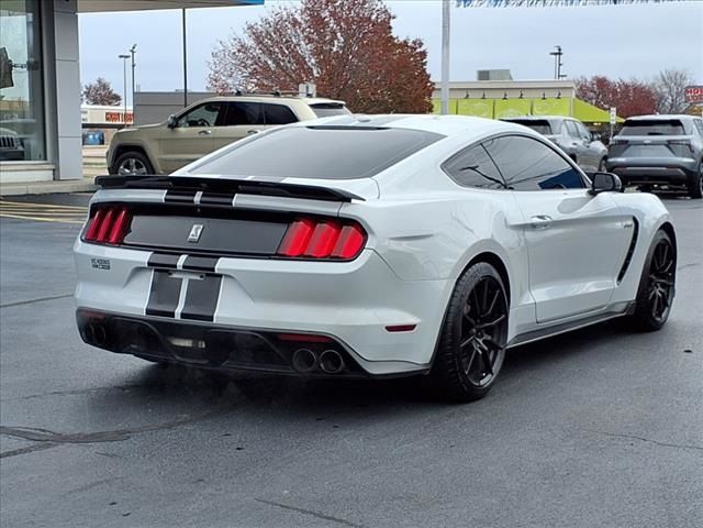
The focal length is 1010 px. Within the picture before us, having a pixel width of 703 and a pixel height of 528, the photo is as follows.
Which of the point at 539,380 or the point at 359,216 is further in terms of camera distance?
the point at 539,380

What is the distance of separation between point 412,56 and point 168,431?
40.7 metres

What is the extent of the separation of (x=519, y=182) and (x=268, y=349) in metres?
2.09

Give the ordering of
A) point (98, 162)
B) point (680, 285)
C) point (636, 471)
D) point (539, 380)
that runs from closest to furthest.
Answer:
point (636, 471), point (539, 380), point (680, 285), point (98, 162)

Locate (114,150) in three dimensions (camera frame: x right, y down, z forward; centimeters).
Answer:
(-456, -219, 1939)

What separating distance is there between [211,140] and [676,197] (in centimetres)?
1121

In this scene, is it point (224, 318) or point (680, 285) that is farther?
point (680, 285)

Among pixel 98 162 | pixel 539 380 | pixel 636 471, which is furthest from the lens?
pixel 98 162

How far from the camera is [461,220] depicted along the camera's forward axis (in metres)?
5.24

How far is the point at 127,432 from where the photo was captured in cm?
491

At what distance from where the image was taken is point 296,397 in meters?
5.49

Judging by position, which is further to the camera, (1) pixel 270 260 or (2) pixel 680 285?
(2) pixel 680 285

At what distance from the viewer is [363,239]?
15.5 ft

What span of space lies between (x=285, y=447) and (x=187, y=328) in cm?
77

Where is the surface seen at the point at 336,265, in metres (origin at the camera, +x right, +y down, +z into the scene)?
(-0.07, 0.01, 4.70)

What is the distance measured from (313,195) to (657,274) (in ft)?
11.5

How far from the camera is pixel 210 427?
4973 millimetres

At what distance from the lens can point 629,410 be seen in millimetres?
5238

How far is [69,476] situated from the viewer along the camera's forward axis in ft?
14.2

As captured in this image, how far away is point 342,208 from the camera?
475 centimetres

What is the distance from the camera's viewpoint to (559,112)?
56.2 metres

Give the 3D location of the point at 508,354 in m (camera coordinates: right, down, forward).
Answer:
(1.02, 0.59, 6.59)

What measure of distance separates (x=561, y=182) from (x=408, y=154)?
1461 mm
